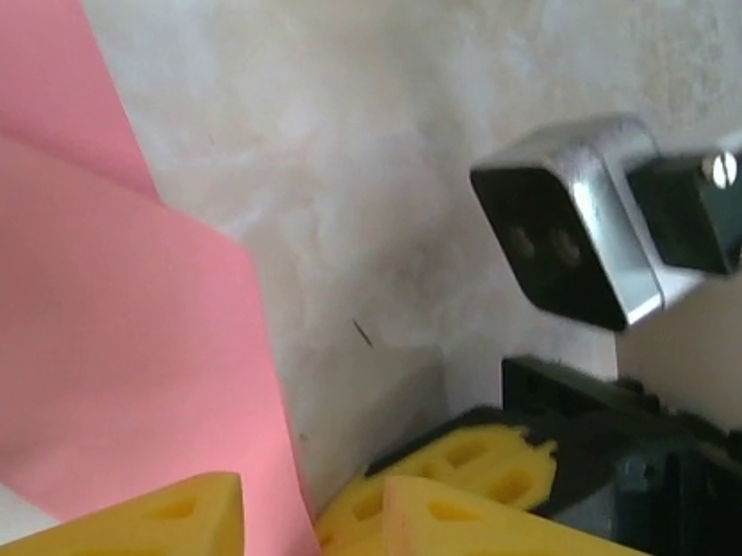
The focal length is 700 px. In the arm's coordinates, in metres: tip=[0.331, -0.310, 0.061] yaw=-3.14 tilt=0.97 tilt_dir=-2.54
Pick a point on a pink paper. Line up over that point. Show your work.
Pink paper: pixel (68, 327)
Spot straight below the gripper: (118, 451)
Gap right in the picture ≈ -0.010 m
Gap up in the picture ≈ 0.022 m
Picture right, in the arm's axes = (cos(yaw), sin(yaw)) = (cos(-3.14), sin(-3.14)) = (-1.000, -0.002)
Picture up, in the arm's axes = (-sin(yaw), cos(yaw)) = (0.002, -1.000)
Move = gap right × picture right + gap up × picture up = -0.010 × (-1.000, -0.002) + 0.022 × (0.002, -1.000) = (0.010, -0.022) m
Target = tip + move = (0.331, -0.310) + (0.010, -0.022) = (0.341, -0.332) m
Distance to move = √(0.010² + (-0.022)²) = 0.024 m
Lined up already (within 0.02 m)? 0.024 ≥ 0.02, so no
